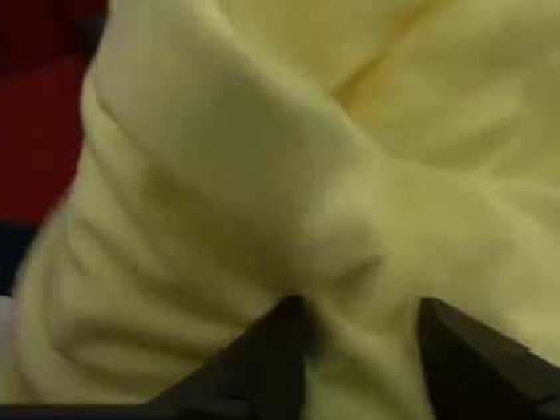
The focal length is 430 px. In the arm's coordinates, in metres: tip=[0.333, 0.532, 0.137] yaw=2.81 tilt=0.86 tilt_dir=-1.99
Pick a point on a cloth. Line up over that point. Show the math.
Cloth: pixel (361, 154)
Where the gripper would land: (373, 318)
Error right in the picture: about -0.005 m
Error up in the picture: about 0.031 m
Picture right, in the arm's axes = (cos(yaw), sin(yaw)) = (cos(2.81), sin(2.81)) = (-0.946, 0.326)
Picture up, in the arm's axes = (-sin(yaw), cos(yaw)) = (-0.326, -0.946)
Move = error right * picture right + error up * picture up = -0.005 * (-0.946, 0.326) + 0.031 * (-0.326, -0.946) = (-0.005, -0.031) m
Goal = tip + move = (0.333, 0.532) + (-0.005, -0.031) = (0.328, 0.501) m
Length of the move = sqrt((-0.005)^2 + (-0.031)^2) = 0.031 m
Already lined up (within 0.02 m)? 0.031 >= 0.02, so no
